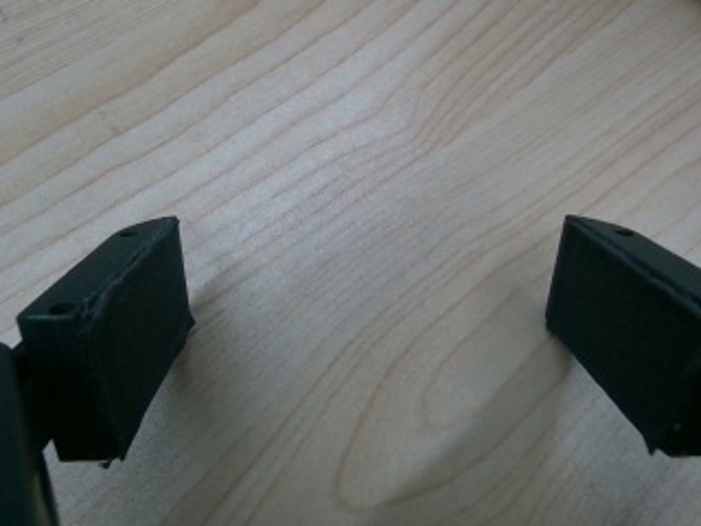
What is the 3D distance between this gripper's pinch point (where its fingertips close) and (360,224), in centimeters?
0.9

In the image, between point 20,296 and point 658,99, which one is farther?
point 658,99

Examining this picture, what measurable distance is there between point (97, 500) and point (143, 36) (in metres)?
0.122

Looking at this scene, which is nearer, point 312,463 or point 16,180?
point 312,463

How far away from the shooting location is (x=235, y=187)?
0.118 metres

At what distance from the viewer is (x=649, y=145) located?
0.129 metres

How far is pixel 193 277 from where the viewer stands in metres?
0.108

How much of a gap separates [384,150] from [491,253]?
3.8 cm

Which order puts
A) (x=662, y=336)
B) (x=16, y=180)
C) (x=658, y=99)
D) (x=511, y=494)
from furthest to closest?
(x=658, y=99) → (x=16, y=180) → (x=511, y=494) → (x=662, y=336)

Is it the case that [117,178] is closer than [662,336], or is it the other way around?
[662,336]

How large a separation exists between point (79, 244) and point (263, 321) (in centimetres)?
4.8

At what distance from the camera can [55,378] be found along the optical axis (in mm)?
58

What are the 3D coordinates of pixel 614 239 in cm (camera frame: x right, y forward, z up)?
(4.2, 7.6, 0.4)

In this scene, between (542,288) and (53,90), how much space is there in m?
0.137

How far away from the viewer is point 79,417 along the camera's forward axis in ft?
0.199

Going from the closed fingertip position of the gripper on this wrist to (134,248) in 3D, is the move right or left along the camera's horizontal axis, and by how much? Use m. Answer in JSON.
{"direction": "left", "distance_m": 0.036}

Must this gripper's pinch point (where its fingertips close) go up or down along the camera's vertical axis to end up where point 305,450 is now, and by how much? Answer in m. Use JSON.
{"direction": "down", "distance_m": 0.042}

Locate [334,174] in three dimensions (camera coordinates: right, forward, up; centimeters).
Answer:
(-0.4, 12.1, 2.2)

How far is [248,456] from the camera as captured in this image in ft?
0.307

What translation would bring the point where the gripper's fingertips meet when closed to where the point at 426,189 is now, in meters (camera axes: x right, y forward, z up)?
(0.017, 0.012, 0.014)

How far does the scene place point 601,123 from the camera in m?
0.131

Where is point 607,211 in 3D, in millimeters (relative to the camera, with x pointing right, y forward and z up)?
(64, 120, 13)

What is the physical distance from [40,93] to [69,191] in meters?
0.034

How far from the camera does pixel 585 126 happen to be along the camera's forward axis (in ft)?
0.428

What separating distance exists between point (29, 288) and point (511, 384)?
10.8cm

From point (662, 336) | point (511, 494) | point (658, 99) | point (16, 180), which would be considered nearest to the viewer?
point (662, 336)

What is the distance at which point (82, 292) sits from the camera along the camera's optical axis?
2.43 inches
